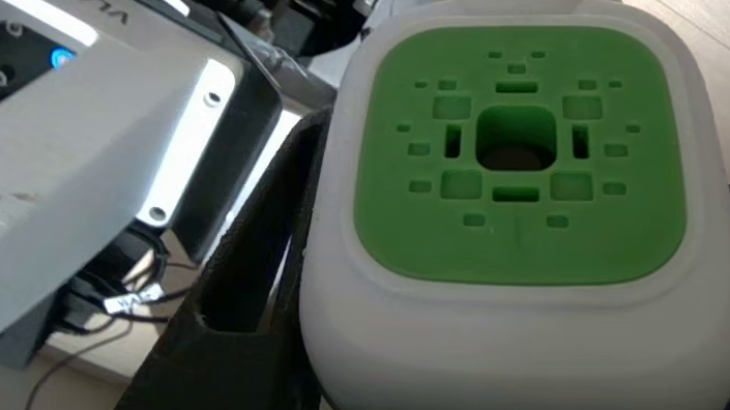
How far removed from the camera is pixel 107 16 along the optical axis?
367 mm

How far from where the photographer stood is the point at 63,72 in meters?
0.31

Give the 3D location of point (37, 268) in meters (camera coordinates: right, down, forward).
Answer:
(-0.132, 0.025, 0.288)

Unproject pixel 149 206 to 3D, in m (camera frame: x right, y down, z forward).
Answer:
(-0.133, 0.000, 0.435)

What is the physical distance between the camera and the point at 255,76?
0.41 metres

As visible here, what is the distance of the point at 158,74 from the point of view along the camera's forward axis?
35.1 cm

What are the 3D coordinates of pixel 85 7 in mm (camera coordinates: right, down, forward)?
(-146, -104, 362)

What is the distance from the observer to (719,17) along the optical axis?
1038mm

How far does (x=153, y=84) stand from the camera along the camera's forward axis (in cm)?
34.2

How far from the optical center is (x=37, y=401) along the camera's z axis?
1976 mm

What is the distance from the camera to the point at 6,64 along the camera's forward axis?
424mm

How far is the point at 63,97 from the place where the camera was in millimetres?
302
